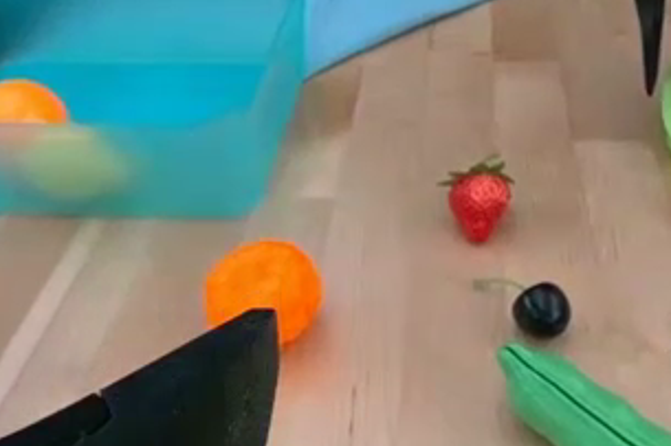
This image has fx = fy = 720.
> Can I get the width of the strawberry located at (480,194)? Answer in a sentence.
It's about 0.030 m across.
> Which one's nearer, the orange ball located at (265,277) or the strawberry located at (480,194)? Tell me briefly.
The orange ball.
